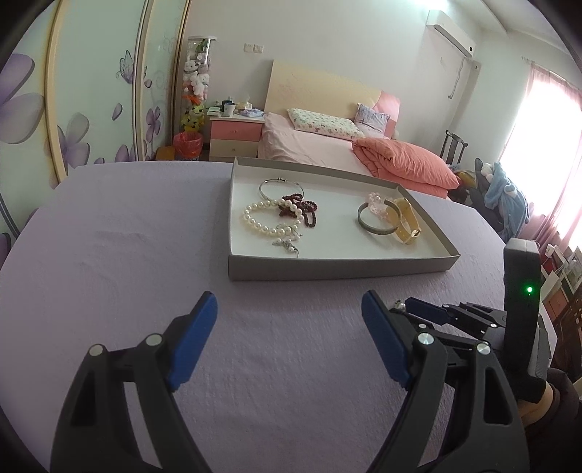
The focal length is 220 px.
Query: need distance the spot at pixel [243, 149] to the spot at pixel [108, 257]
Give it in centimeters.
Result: They're about 186.1 cm apart.
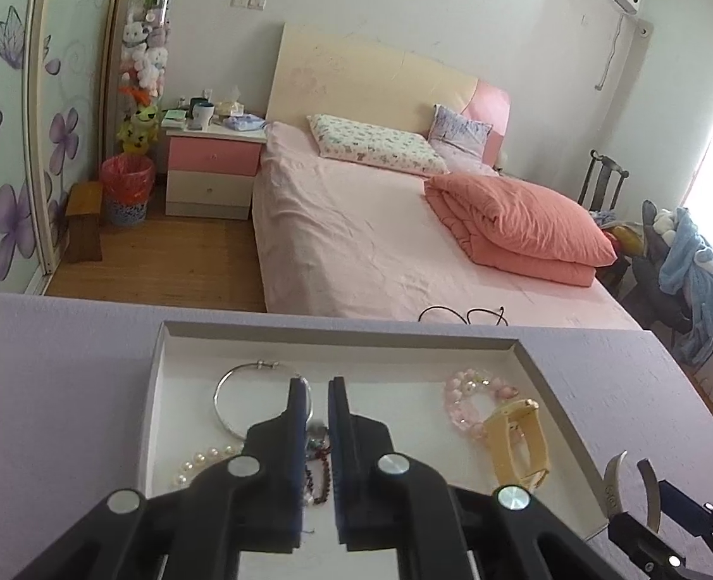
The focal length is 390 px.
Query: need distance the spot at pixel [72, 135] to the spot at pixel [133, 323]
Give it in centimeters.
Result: They're about 156.6 cm apart.
